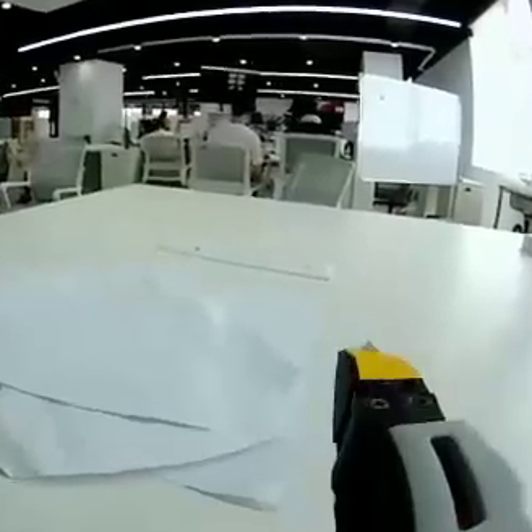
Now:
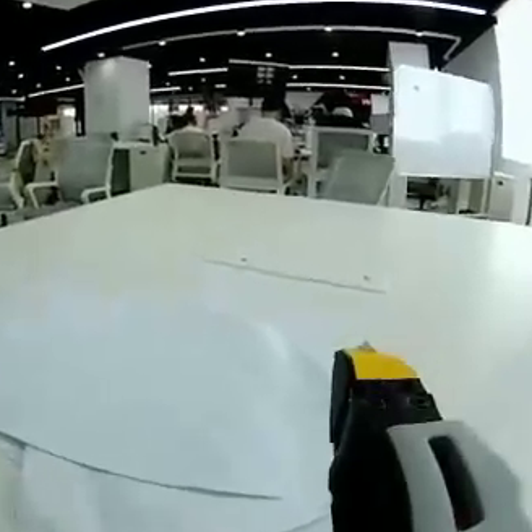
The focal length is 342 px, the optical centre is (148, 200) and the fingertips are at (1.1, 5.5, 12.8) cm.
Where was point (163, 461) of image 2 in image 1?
[115, 397]
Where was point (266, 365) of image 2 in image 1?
[222, 337]
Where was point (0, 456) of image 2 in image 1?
out of view
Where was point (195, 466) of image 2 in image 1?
[144, 402]
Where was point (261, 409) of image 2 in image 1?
[209, 366]
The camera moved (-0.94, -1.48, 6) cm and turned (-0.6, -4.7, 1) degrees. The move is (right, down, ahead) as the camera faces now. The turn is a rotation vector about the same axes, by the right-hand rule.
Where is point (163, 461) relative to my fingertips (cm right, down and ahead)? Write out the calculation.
In image 1: (115, 397)
Lens distortion: too large to triangulate
Estimated depth ~ 17.4 cm
Right of the camera ~ 1.0 cm
Down from the camera ~ 16.9 cm
From the fingertips = (right, down, depth) - fingertips = (1.0, 16.9, 17.4) - (1.1, 5.5, 12.8) = (-0.1, 11.4, 4.6) cm
Between the fingers? no
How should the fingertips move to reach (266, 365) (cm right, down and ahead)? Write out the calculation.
In image 1: (222, 337)
Lens distortion: too large to triangulate
Estimated depth ~ 27.0 cm
Right of the camera ~ 10.7 cm
Down from the camera ~ 14.9 cm
From the fingertips = (right, down, depth) - fingertips = (10.7, 14.9, 27.0) - (1.1, 5.5, 12.8) = (9.6, 9.4, 14.2) cm
Between the fingers? no
